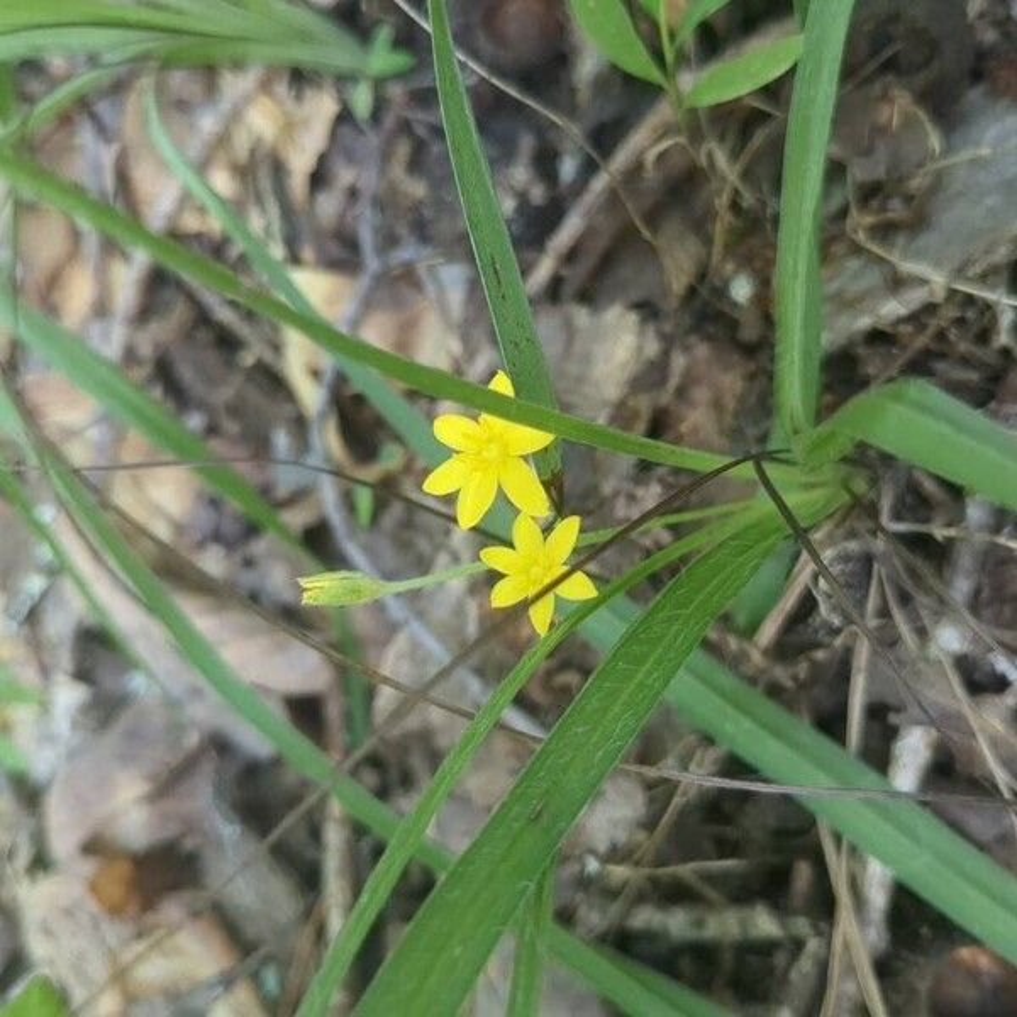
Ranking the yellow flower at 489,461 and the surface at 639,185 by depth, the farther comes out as the surface at 639,185.
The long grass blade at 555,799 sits 0.227 metres from the camera.
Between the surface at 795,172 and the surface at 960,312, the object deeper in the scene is the surface at 960,312.
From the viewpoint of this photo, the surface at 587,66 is 0.332 metres away.
